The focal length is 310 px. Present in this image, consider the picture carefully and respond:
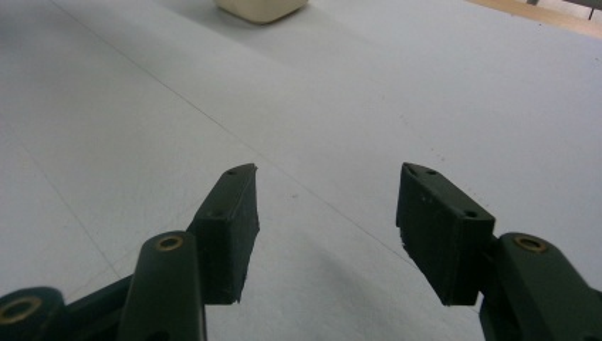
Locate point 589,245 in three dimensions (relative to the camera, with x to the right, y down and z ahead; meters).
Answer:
(0.140, 0.036, 0.147)

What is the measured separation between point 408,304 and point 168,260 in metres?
0.10

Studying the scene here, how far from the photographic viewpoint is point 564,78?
235mm

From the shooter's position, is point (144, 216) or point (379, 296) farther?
point (144, 216)

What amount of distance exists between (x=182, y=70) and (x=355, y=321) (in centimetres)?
21.0

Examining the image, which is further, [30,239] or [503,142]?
[503,142]

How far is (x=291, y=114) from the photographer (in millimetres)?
204

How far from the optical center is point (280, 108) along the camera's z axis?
0.682 feet

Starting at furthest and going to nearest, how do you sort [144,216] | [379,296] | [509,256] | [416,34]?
[416,34] → [144,216] → [379,296] → [509,256]

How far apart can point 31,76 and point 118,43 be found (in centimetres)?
6.8

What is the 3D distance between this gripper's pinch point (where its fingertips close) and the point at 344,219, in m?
0.05

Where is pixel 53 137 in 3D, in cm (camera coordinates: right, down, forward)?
(-15.2, -2.1, 18.9)

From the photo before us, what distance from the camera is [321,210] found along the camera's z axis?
15.8cm

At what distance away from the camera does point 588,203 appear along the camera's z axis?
162 millimetres

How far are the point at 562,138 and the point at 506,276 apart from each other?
0.612 ft

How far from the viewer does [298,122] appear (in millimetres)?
199

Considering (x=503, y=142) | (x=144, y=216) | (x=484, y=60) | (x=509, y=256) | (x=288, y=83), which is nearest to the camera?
(x=509, y=256)

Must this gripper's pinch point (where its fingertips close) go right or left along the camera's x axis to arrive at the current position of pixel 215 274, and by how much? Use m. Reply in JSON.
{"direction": "left", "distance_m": 0.030}

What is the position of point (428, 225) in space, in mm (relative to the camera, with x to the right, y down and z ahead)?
(35, 15, 84)

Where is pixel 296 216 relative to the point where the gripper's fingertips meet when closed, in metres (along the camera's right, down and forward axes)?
(-0.011, 0.015, 0.043)

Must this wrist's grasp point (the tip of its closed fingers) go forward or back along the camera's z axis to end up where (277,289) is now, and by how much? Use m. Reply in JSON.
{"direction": "forward", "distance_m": 0.020}

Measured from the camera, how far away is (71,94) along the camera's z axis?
216 mm

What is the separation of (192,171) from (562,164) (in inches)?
8.50

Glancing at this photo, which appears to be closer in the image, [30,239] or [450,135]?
[30,239]

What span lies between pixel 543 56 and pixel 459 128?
0.442 feet

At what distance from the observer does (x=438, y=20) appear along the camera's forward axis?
0.959ft

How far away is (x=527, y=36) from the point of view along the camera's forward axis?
0.906 ft
